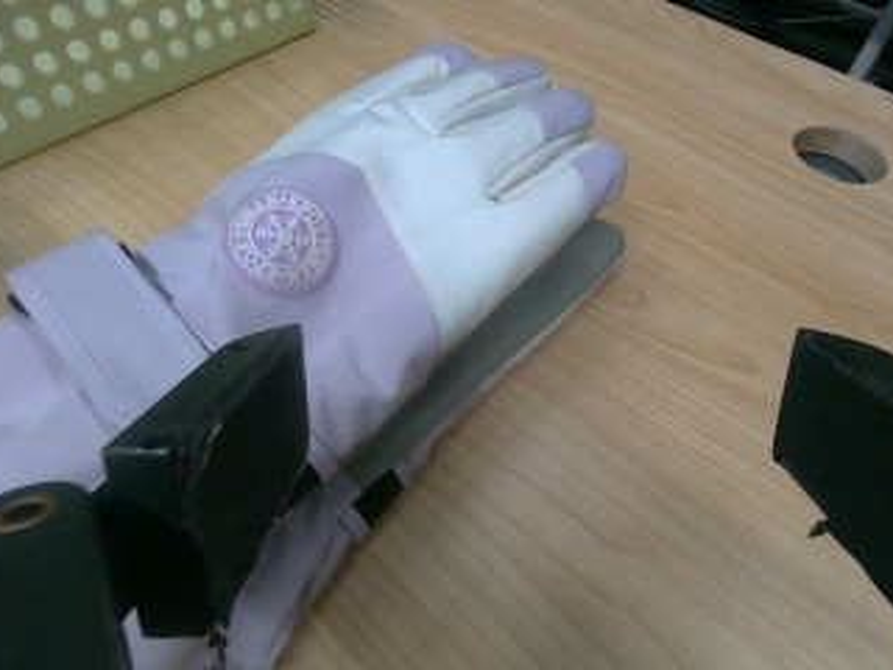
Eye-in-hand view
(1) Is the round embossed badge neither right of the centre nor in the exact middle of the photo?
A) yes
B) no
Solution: A
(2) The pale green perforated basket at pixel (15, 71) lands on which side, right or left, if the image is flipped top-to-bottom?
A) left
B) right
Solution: A
